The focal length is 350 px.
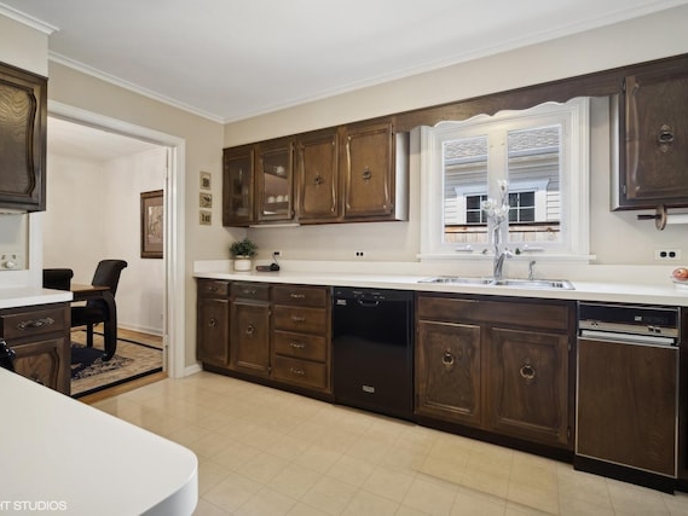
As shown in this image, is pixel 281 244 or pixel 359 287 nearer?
pixel 359 287

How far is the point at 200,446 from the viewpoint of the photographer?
87.8 inches

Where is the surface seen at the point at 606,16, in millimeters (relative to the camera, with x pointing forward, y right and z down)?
(2155, 1631, -1501)

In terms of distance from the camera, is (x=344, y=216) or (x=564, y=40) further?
(x=344, y=216)

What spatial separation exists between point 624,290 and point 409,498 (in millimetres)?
1581

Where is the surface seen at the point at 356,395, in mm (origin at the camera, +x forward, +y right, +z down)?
(2653, 94, 1031)

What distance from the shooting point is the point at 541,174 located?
260 centimetres

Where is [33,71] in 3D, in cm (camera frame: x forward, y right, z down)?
(233, -198, -119)

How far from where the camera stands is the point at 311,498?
69.4 inches

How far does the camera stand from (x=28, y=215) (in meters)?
2.46

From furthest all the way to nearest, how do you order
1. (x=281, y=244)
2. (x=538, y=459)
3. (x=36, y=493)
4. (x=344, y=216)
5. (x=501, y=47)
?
(x=281, y=244) → (x=344, y=216) → (x=501, y=47) → (x=538, y=459) → (x=36, y=493)

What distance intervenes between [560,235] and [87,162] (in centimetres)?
644

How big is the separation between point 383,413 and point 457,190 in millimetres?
1842

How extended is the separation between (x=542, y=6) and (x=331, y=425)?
299 cm

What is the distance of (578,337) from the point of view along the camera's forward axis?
190 cm

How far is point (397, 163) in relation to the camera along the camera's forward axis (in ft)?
9.43

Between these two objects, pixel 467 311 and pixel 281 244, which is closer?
pixel 467 311

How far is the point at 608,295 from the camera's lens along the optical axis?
5.95 ft

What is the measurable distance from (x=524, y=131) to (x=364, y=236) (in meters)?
1.54

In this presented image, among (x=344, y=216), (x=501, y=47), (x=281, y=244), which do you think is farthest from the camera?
(x=281, y=244)

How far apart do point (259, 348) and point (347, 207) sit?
4.79 feet

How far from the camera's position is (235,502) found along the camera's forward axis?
1.75 metres

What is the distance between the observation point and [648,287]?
6.88 ft
